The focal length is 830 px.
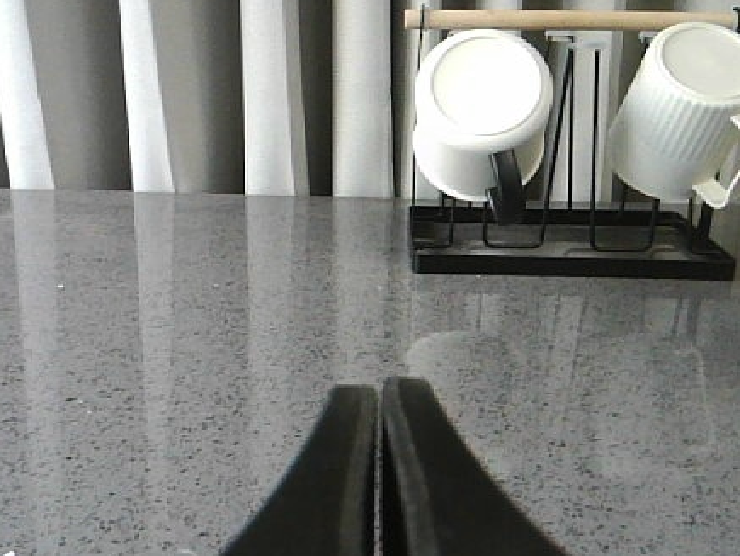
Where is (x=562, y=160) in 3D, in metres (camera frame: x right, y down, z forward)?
(0.158, -0.097, 0.678)

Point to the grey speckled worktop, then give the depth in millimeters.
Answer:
[106, 371], 437 millimeters

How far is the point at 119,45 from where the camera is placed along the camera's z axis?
0.782 metres

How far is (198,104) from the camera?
29.96 inches

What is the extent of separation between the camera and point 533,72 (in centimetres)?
50.8

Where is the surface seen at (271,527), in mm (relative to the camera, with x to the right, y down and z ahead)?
(-9, 23, 79)

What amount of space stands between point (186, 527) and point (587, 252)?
39.3 centimetres

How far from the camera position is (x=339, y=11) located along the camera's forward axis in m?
0.717

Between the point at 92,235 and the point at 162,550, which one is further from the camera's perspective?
the point at 92,235

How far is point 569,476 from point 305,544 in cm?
29.4

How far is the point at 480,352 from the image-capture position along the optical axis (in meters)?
0.461

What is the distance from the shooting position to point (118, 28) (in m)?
0.776

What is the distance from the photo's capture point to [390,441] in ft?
0.327

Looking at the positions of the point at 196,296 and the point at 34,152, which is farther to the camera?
the point at 34,152

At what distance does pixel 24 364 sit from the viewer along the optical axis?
0.445 meters

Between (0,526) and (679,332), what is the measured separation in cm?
36.3

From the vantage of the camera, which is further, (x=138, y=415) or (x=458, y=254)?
(x=458, y=254)

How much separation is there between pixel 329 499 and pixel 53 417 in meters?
0.345
